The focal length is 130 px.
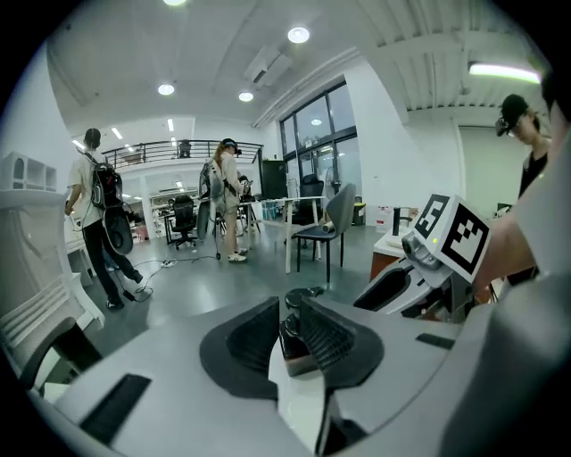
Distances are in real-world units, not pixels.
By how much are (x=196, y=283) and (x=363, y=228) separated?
10.226 ft

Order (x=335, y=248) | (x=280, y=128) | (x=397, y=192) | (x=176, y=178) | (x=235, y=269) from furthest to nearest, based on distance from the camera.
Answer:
1. (x=280, y=128)
2. (x=176, y=178)
3. (x=397, y=192)
4. (x=335, y=248)
5. (x=235, y=269)

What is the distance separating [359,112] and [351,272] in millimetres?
3869

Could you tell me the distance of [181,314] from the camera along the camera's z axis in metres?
0.775

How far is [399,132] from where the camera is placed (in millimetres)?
2092

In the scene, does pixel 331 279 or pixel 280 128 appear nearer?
pixel 331 279

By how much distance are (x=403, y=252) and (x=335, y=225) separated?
0.472 m

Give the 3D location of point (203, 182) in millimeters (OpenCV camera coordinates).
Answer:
(-970, -558, 1359)

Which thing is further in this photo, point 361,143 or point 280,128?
point 280,128

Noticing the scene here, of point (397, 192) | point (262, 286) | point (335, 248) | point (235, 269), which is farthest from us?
point (397, 192)

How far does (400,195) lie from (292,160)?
4042 millimetres

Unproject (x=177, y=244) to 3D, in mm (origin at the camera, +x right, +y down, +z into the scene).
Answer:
(-2376, 285, 2436)

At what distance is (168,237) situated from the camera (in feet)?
8.973

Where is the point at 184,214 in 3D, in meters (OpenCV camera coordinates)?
(-2.347, -0.368, 2.604)

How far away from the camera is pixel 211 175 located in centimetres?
124.8

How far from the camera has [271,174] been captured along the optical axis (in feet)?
4.795

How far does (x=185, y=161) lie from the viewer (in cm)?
392.4

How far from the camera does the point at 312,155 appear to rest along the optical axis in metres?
4.343

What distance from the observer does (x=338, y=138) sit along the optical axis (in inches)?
136.23

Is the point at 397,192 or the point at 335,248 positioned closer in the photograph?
the point at 335,248

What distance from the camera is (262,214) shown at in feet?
15.878

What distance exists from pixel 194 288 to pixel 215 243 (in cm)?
156.9

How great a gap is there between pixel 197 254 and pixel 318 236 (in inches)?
78.62
